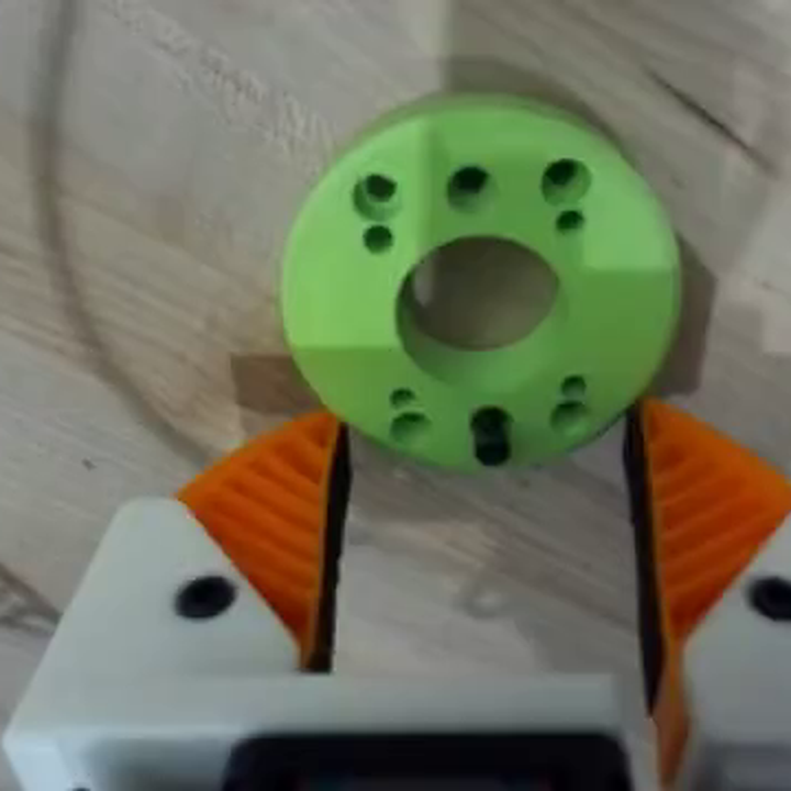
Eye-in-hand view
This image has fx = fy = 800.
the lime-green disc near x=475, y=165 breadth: 9 cm
